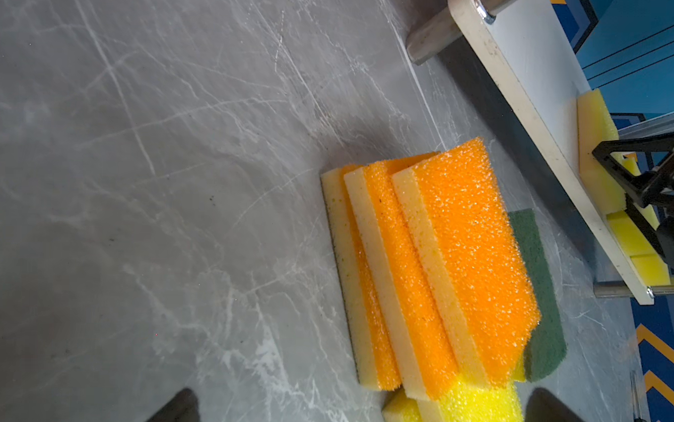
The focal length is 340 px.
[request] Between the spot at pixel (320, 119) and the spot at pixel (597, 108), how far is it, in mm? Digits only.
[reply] 329
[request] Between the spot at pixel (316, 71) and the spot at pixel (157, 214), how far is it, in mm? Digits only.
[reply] 124
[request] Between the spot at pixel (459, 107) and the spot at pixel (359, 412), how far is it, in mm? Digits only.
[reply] 266
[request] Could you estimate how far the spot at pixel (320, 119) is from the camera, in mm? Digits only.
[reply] 210
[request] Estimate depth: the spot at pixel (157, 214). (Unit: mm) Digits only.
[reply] 145
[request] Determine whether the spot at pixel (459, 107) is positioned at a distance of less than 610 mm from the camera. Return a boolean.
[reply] True
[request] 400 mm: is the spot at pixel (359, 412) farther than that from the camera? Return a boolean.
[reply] False
